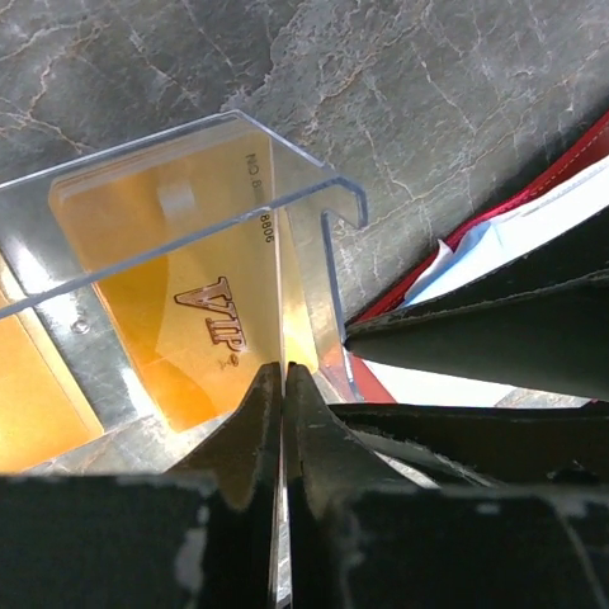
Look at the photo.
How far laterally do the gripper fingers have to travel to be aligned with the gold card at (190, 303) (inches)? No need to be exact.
Should be 1 in left.
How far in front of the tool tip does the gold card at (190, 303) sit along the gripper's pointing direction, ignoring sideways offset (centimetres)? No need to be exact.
Still 2 cm.
